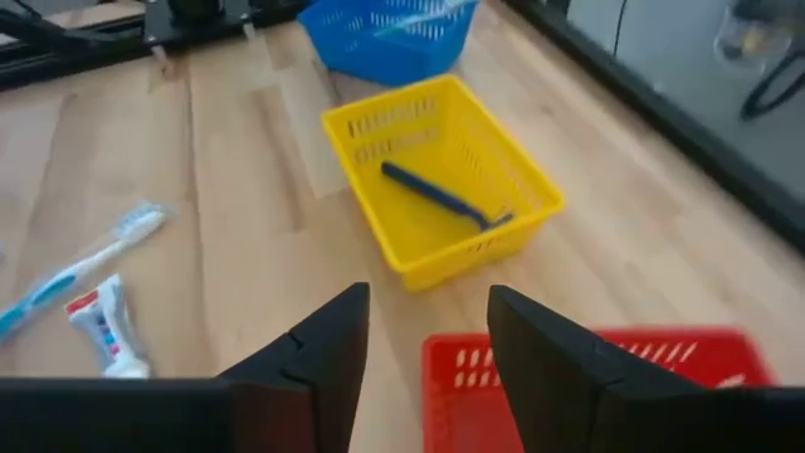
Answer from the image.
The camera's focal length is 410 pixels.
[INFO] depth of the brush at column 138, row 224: 0.314 m
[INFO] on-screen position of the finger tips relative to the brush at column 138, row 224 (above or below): below
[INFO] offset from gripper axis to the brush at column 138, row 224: left by 0.213 m and down by 0.051 m
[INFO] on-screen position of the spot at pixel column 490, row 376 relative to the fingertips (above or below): below
